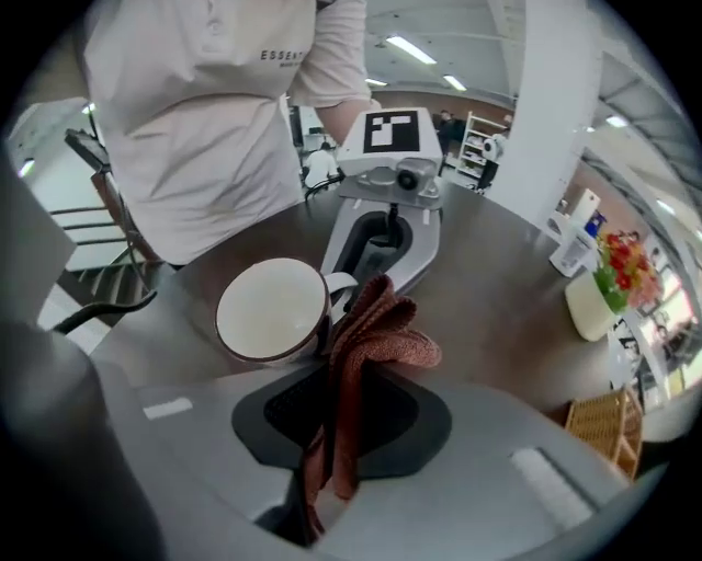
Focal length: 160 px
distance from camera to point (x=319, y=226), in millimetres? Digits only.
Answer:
295
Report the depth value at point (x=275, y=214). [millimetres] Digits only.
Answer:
326
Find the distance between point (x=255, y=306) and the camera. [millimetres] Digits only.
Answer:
90
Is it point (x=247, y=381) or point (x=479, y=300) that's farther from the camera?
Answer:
point (x=479, y=300)
